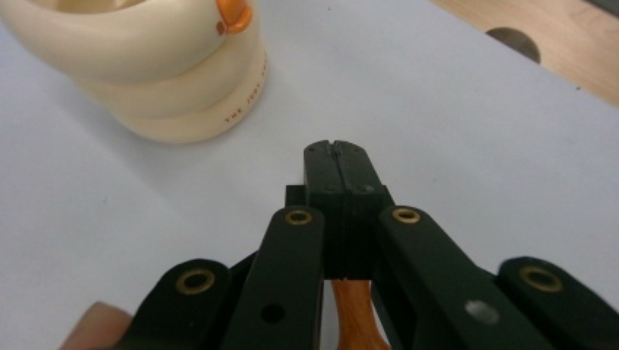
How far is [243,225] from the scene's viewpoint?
7.43 inches

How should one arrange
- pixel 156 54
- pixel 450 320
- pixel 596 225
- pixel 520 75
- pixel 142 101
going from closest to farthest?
pixel 450 320 < pixel 156 54 < pixel 142 101 < pixel 596 225 < pixel 520 75

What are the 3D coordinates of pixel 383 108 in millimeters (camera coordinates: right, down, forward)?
(50, -45, 212)

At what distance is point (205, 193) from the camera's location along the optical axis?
0.635 feet

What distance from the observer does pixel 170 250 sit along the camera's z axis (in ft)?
0.603

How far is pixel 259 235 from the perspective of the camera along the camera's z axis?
0.614 feet

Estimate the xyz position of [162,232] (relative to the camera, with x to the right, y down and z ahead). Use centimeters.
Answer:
(-8.6, 3.4, 18.6)

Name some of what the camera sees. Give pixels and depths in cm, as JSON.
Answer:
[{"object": "orange-brown handle", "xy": [354, 309], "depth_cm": 16.9}, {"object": "cream ribbed cup", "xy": [146, 72], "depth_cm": 12.9}]

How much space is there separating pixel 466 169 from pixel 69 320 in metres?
0.248

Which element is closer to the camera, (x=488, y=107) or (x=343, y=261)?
(x=343, y=261)

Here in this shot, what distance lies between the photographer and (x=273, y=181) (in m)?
0.197

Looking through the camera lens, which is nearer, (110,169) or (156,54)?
(156,54)

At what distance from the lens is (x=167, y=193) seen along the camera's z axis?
193mm

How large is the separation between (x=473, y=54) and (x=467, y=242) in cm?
13.5

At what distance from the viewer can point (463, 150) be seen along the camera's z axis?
0.205m

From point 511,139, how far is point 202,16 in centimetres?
19.9

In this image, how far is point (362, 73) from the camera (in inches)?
8.66

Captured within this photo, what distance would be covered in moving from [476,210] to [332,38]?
0.152 m
